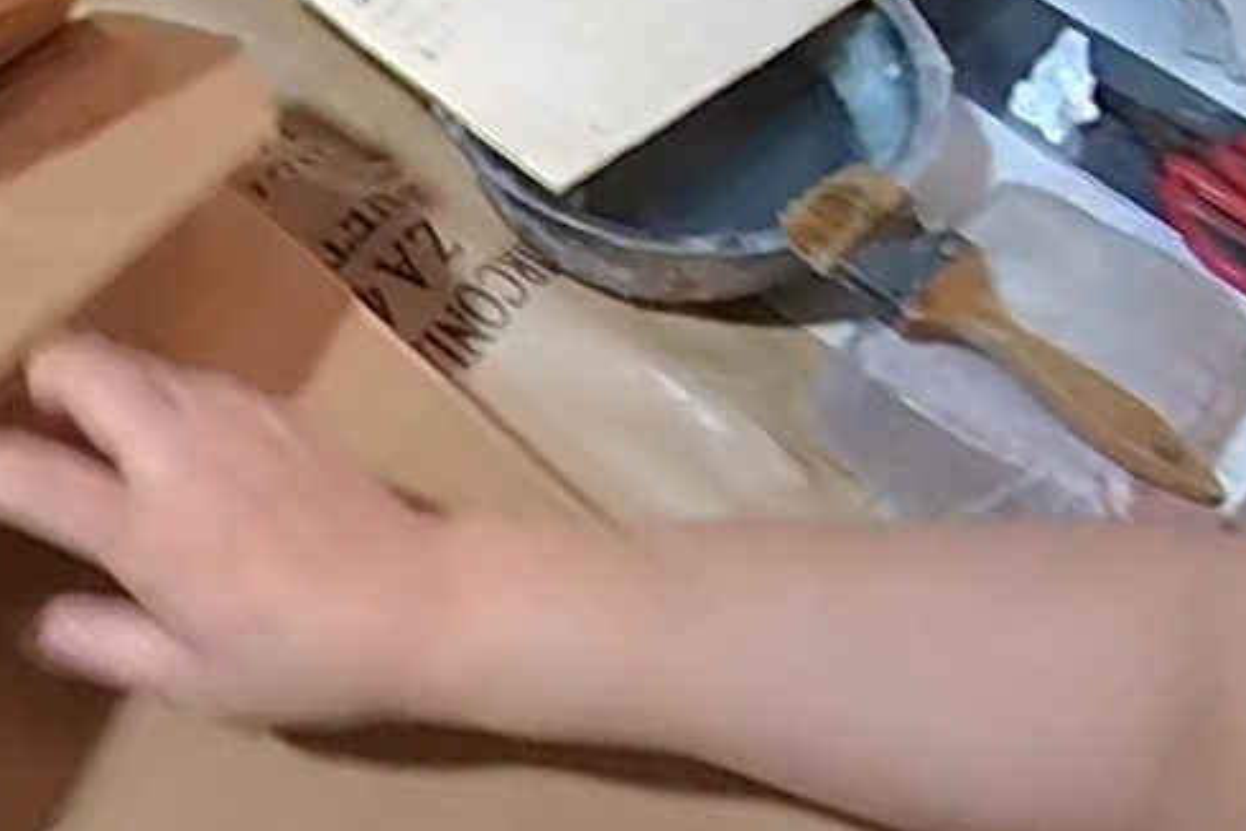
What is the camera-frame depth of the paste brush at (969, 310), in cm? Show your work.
Edges: (787, 207), (1224, 494)
True span across the line of sight ≈ 19.0 cm
Apparent span = √((1224 − 787)² + (494 − 207)²) = 523 px
Focal length ≈ 1470 px
Distance = focal length × true span ÷ apparent span = 1470 × 19.0 ÷ 523 = 53.4 cm
